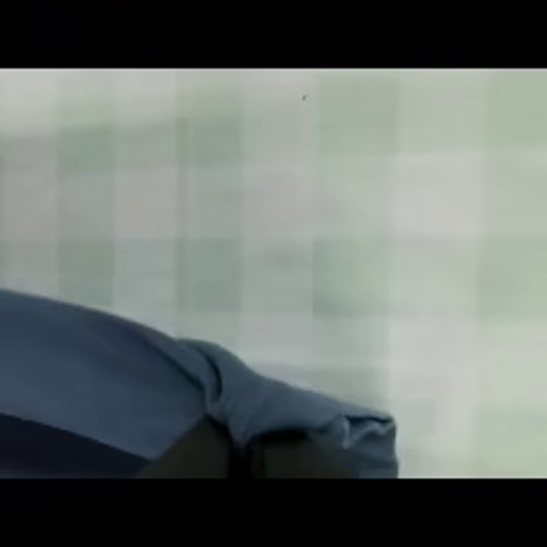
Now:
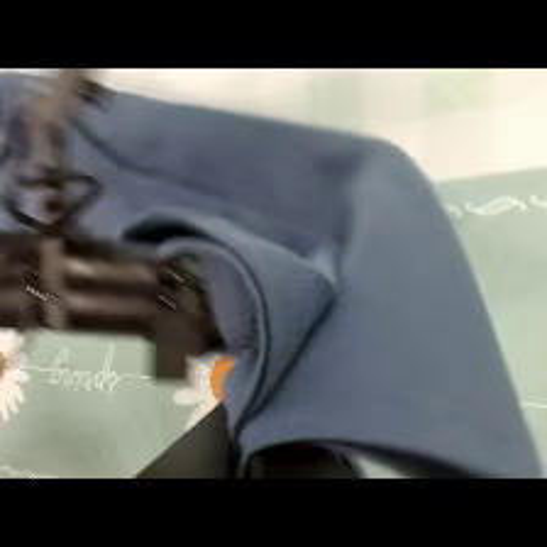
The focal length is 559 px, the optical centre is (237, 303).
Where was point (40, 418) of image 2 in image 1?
out of view
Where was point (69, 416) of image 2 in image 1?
out of view
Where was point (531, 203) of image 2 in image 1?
out of view
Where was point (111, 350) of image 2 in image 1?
out of view
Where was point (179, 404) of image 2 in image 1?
out of view
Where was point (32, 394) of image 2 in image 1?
out of view
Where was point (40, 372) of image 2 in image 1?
out of view
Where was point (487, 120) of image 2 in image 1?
out of view
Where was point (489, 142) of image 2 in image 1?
out of view
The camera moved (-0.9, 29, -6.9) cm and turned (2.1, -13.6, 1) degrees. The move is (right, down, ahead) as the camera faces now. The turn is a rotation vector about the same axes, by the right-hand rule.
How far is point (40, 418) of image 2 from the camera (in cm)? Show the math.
In image 1: out of view, so can't triangulate
Depth ≈ 58.5 cm
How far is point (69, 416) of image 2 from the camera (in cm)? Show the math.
In image 1: out of view, so can't triangulate
Depth ≈ 56.0 cm
